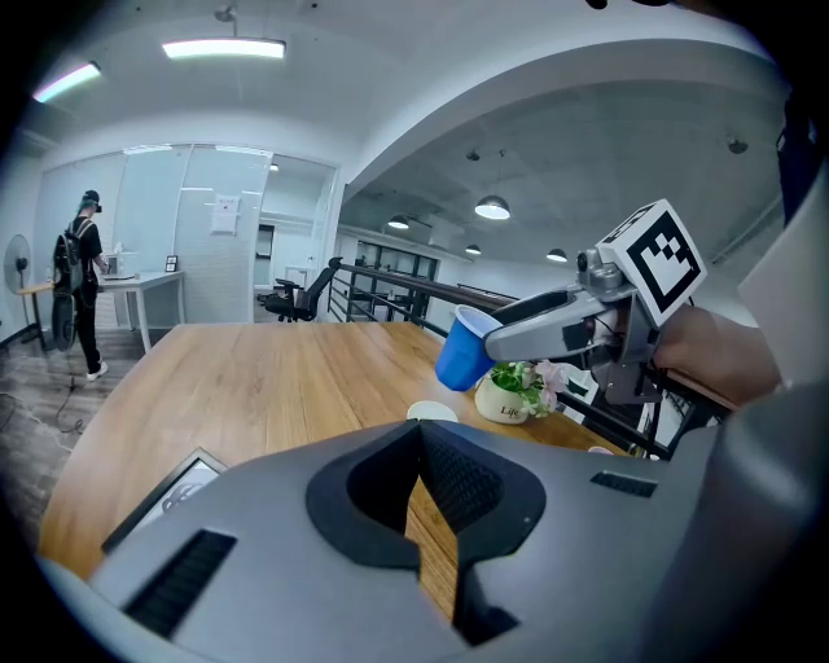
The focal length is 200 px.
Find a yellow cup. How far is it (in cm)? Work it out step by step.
Location: (429, 412)
Edges: (408, 409), (454, 411)
Size in pixels = √((454 - 408)² + (411 - 409)²) = 46 px
True size ≈ 7.1 cm
Depth = focal length · true size / size in pixels = 200 · 7.1 / 46 = 30.9 cm
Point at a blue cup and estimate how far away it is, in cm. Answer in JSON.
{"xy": [463, 348], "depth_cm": 18.1}
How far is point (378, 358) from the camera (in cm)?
57.9
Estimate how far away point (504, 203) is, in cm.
238.4
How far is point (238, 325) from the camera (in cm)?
56.6
